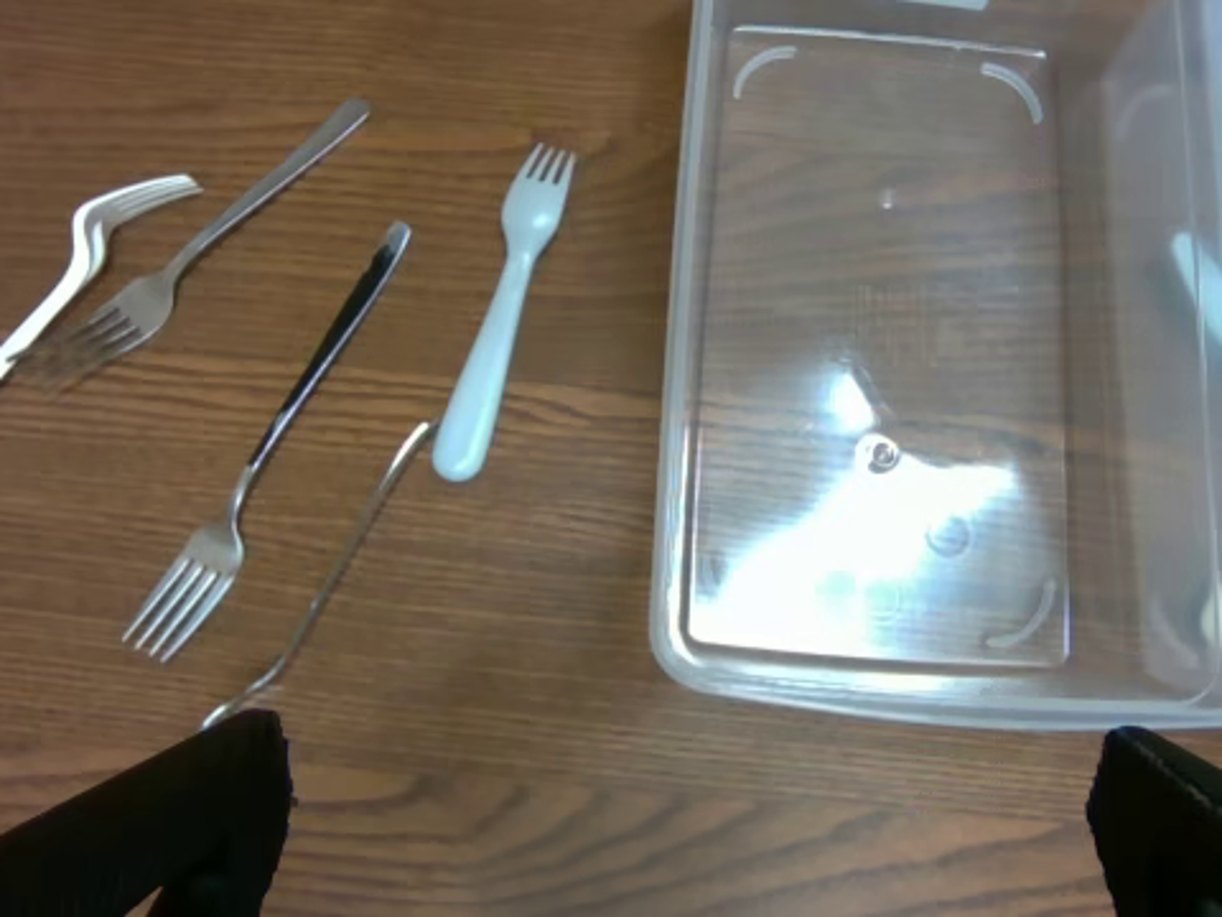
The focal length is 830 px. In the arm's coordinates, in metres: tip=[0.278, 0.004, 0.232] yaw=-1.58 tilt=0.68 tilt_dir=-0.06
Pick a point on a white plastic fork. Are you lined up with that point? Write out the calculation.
White plastic fork: at (530, 215)
Where the gripper would land if lowered straight down: (665, 682)
Gap right in the picture ≈ -0.064 m
Gap up in the picture ≈ 0.199 m
Picture right, in the arm's axes = (cos(yaw), sin(yaw)) = (cos(-1.58), sin(-1.58)) = (-0.009, -1.000)
Picture up, in the arm's axes = (-sin(yaw), cos(yaw)) = (1.000, -0.009)
Move = gap right × picture right + gap up × picture up = -0.064 × (-0.009, -1.000) + 0.199 × (1.000, -0.009) = (0.200, 0.062) m
Goal = tip + move = (0.278, 0.004) + (0.200, 0.062) = (0.478, 0.066) m
Distance to move = √(0.200² + 0.062²) = 0.209 m
Lined up (within 0.02 m)? 0.209 ≥ 0.02, so no
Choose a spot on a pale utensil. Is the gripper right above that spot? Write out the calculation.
Pale utensil: at (128, 202)
Where the gripper would land if lowered straight down: (665, 682)
Gap right in the picture ≈ -0.241 m
Gap up in the picture ≈ 0.201 m
Picture right, in the arm's axes = (cos(yaw), sin(yaw)) = (cos(-1.58), sin(-1.58)) = (-0.009, -1.000)
Picture up, in the arm's axes = (-sin(yaw), cos(yaw)) = (1.000, -0.009)
Move = gap right × picture right + gap up × picture up = -0.241 × (-0.009, -1.000) + 0.201 × (1.000, -0.009) = (0.203, 0.239) m
Goal = tip + move = (0.278, 0.004) + (0.203, 0.239) = (0.481, 0.243) m
Distance to move = √(0.203² + 0.239²) = 0.314 m
Lined up (within 0.02 m)? 0.314 ≥ 0.02, so no
